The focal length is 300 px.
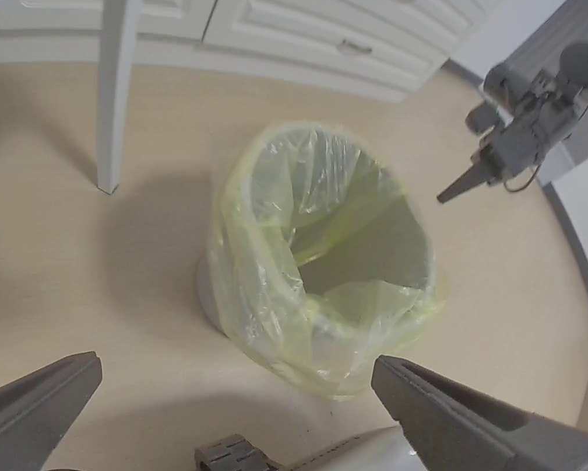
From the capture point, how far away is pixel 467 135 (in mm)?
1404

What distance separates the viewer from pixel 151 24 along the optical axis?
1.481 feet

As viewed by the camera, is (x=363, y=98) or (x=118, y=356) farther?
(x=363, y=98)

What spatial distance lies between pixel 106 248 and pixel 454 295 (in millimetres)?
792

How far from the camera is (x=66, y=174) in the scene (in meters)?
0.370

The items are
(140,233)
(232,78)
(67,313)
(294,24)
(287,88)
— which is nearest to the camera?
(67,313)

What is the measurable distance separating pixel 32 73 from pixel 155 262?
455 mm

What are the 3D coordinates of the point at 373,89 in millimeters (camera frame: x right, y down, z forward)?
(276, -472, 932)

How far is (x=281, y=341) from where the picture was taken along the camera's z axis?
0.205 metres

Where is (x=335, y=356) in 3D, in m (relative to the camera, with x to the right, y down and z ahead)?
(0.033, 0.091, 0.223)

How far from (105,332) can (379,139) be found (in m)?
0.843

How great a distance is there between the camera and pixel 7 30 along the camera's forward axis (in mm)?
307

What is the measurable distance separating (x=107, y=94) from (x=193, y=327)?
1.027 ft

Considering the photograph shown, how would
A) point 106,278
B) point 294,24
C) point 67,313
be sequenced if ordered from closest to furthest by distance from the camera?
1. point 67,313
2. point 106,278
3. point 294,24

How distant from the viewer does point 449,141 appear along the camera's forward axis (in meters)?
1.207

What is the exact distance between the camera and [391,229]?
0.352m

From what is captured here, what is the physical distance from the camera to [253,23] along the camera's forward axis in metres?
0.543

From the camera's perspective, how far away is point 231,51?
0.595 m

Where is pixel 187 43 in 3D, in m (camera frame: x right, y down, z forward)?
(-0.212, -0.403, 0.531)

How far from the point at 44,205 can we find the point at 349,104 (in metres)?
0.839

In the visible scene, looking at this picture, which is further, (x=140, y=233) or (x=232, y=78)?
(x=232, y=78)

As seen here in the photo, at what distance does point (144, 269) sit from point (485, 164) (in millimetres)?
464

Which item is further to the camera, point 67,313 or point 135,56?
point 135,56
